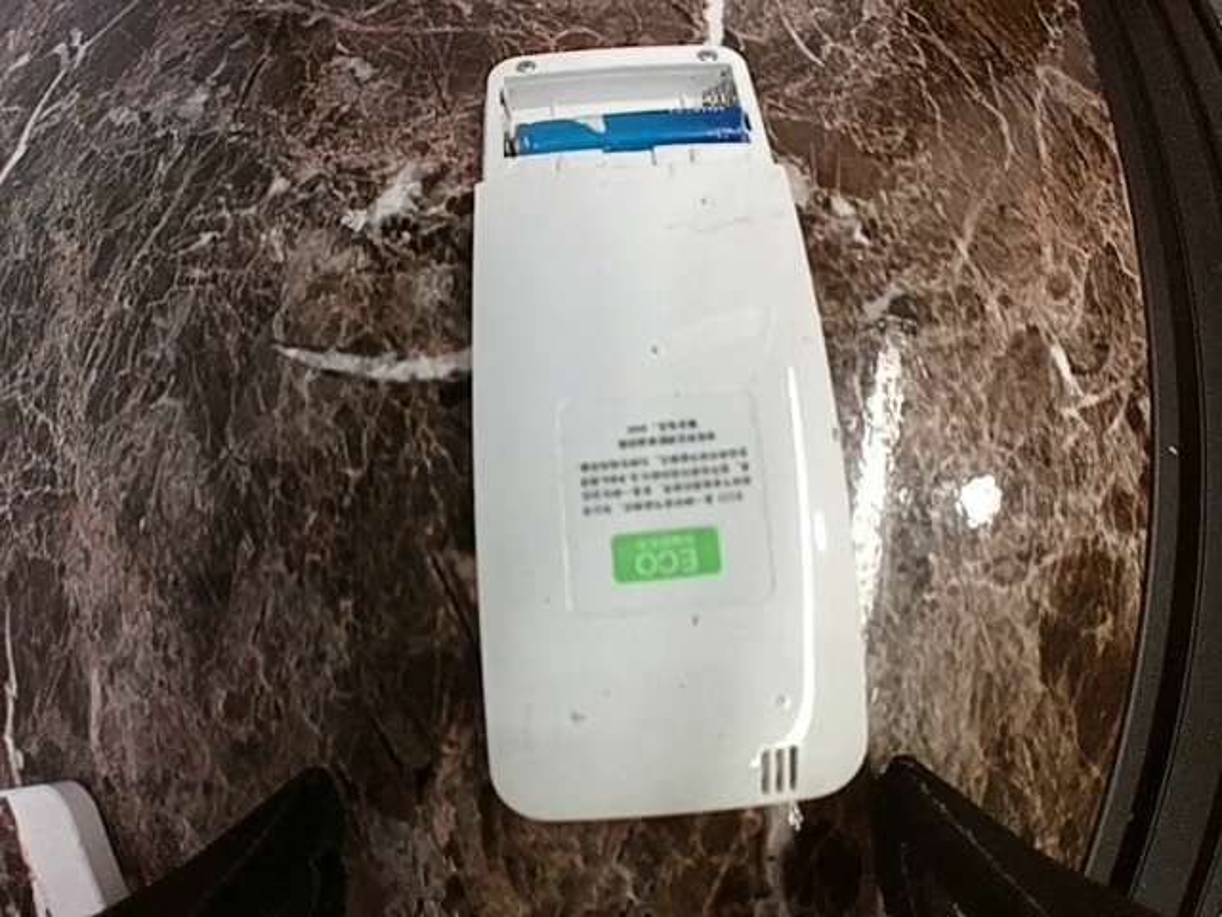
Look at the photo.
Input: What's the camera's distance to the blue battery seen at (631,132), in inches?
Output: That's 4.3 inches.
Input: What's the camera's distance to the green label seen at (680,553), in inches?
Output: That's 3.5 inches.
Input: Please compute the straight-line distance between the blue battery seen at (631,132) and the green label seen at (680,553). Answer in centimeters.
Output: It's about 7.4 centimeters.
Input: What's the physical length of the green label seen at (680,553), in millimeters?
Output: It's 15 millimeters long.
